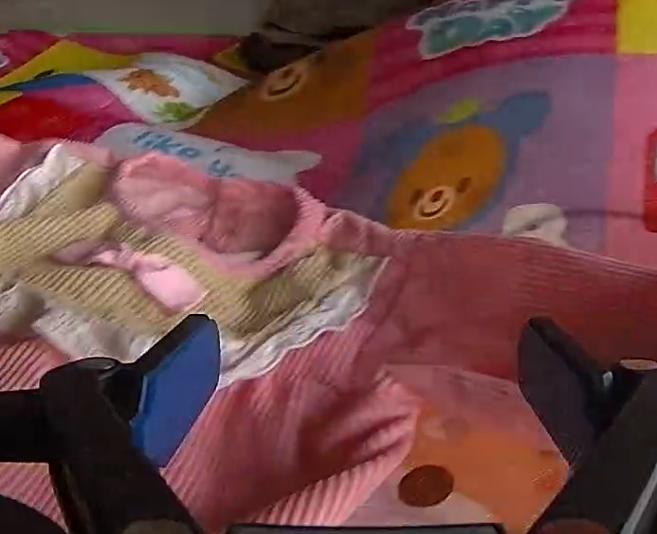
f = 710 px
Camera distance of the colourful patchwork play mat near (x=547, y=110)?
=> About 0.393 m.
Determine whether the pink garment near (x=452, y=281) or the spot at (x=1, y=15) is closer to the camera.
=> The pink garment near (x=452, y=281).
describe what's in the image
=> A pink ribbed garment with tan panels and white lace trim lies on a colourful cartoon-print fabric, with dark gripper fingers in the foreground.
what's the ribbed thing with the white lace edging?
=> It's a piece of clothing.
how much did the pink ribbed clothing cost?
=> Can't tell from the photo.
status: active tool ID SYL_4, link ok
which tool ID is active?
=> The active tool ID is SYL_4.
